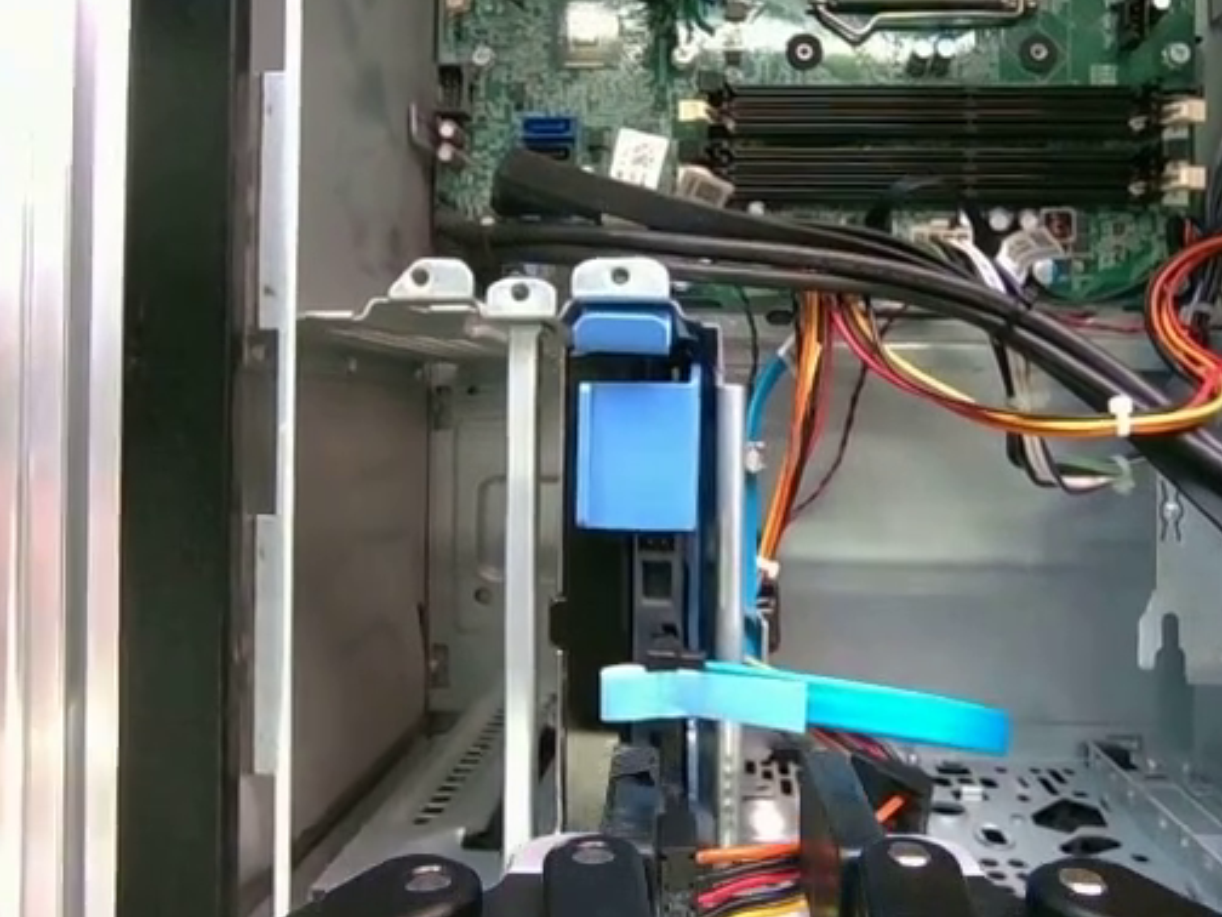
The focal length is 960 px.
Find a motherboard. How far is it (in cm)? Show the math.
Position in the image: (912, 27)
Endpoints: (442, 58), (1196, 58)
Size in pixels = 1196 − 442 = 754 px
Real size ≈ 24.3 cm
Distance = focal length × real size ÷ size in pixels = 960 × 24.3 ÷ 754 = 30.9 cm
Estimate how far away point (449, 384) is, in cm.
32.7
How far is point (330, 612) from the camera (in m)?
0.235
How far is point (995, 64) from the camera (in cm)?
30.7
